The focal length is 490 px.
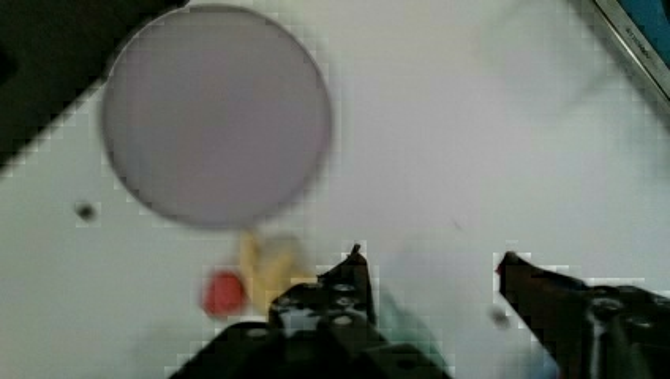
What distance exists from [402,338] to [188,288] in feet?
0.762

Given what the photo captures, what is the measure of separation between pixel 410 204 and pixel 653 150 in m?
0.277

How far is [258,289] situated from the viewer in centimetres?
51.0

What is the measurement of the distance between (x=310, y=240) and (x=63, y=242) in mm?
257

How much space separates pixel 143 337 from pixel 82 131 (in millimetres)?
226

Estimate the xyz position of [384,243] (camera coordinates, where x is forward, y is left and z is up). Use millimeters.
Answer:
(525, -46, -64)

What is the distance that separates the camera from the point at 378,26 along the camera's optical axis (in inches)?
21.11

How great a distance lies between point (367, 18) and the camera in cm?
53.6

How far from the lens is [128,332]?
51.4 cm

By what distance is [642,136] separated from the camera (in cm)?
54.1

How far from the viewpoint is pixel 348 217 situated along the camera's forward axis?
52.6 cm

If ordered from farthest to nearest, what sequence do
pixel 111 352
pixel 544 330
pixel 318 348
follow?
pixel 111 352
pixel 544 330
pixel 318 348

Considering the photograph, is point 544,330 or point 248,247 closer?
point 544,330

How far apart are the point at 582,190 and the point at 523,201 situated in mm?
67

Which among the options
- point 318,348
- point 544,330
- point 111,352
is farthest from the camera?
point 111,352

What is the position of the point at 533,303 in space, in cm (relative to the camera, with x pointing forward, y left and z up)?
(15.8, -6.2, -3.9)

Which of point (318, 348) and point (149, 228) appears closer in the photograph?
point (318, 348)

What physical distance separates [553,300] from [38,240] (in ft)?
1.736

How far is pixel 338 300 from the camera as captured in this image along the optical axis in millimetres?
125

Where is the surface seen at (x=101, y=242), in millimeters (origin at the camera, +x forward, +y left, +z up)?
(513, 252, -61)

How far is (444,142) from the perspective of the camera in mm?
533

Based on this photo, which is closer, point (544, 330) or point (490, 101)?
point (544, 330)

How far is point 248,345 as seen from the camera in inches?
3.90
